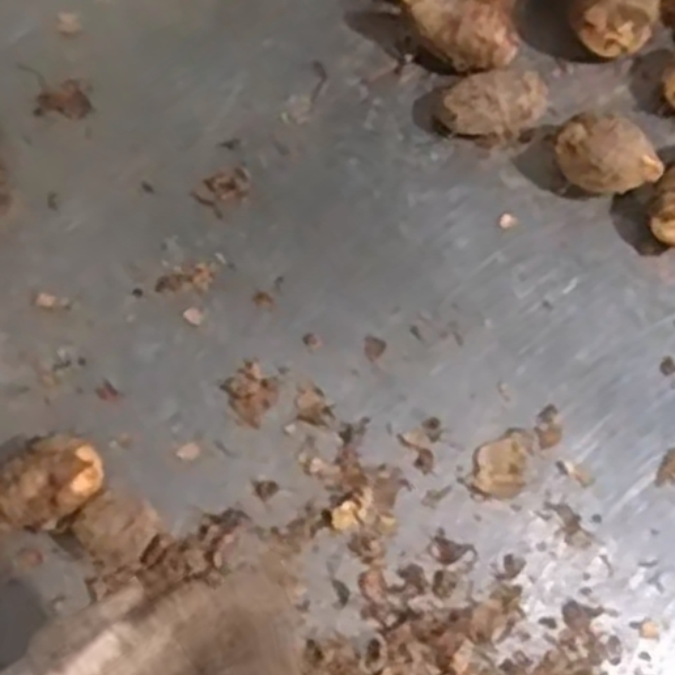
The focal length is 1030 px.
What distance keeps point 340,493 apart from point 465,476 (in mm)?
67

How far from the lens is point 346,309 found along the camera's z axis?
58.5cm

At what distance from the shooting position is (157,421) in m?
0.566

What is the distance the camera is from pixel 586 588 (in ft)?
1.740

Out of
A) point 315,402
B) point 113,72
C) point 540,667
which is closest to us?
point 540,667

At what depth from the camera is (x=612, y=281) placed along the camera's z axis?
587 millimetres

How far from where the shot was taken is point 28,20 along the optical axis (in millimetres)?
663

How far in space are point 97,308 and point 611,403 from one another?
29.1cm

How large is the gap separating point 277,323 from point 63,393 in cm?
12.4

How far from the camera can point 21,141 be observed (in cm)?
62.9

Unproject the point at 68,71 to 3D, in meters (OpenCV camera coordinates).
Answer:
(-0.167, -0.166, 0.648)

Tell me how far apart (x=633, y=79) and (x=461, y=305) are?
0.204 m

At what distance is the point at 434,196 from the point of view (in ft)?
2.005

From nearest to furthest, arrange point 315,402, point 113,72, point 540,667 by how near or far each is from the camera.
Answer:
point 540,667 < point 315,402 < point 113,72

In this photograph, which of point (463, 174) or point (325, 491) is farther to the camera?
point (463, 174)

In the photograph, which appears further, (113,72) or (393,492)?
(113,72)

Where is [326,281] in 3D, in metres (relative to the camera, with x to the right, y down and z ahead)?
(-0.006, -0.032, 0.590)

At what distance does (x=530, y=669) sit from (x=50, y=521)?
0.252 meters

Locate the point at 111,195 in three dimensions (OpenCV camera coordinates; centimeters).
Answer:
(-13.4, -8.4, 61.9)

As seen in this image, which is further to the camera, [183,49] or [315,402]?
[183,49]

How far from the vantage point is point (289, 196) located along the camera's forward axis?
0.613 m

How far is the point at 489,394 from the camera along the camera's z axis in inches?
22.33

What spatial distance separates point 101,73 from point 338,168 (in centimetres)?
16.2
